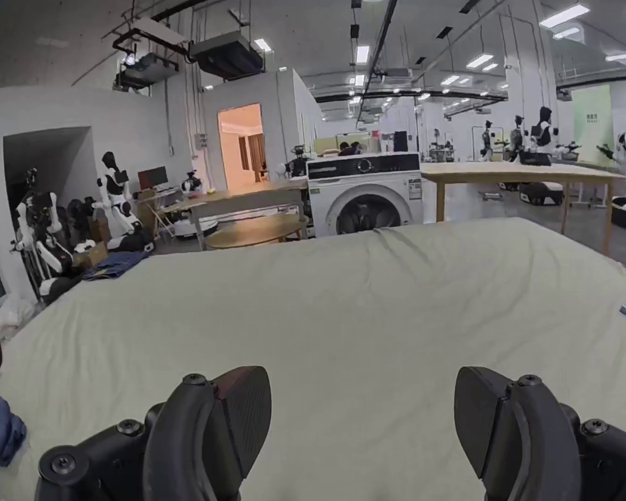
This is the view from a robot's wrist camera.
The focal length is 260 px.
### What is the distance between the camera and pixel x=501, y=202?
3.393 m

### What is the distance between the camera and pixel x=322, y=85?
7.614 m

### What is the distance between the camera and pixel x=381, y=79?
6.932 m

